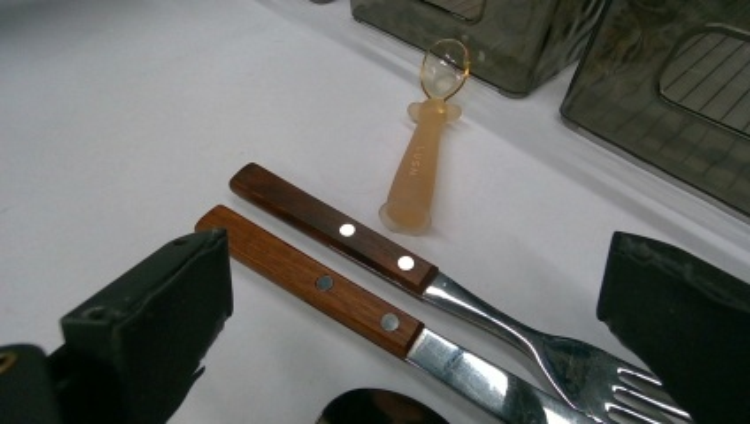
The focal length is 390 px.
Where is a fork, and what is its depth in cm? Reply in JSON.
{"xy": [612, 391], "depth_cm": 11.6}
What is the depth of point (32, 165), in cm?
19.4
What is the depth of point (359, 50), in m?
0.25
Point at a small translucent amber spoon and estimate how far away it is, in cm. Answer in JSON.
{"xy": [444, 75], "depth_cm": 22.6}
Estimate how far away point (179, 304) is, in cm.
6.4
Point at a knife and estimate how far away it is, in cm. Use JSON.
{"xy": [508, 398], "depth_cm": 11.4}
